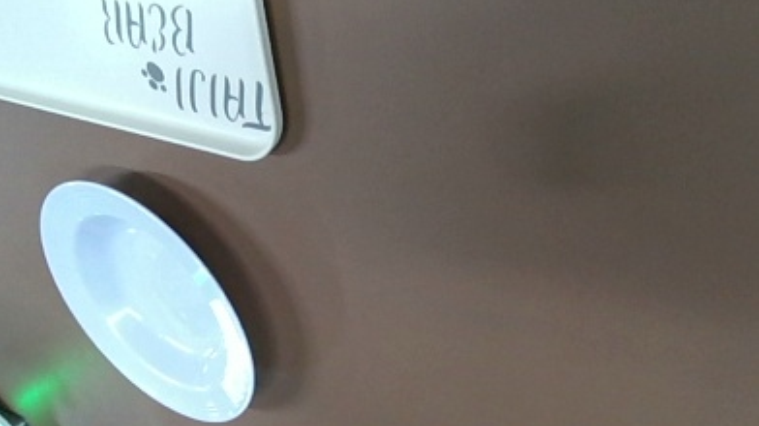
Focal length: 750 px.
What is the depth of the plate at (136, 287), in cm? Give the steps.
Actual span ≈ 21.5 cm
Edge pixels: (57, 186), (236, 415)
Apparent span = √((236 - 57)² + (415 - 186)²) = 291 px
Depth = focal length × actual span / apparent span = 750 × 21.5 / 291 = 55.4 cm
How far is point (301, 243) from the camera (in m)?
0.48
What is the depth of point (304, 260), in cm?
49.0
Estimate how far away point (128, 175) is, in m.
0.55
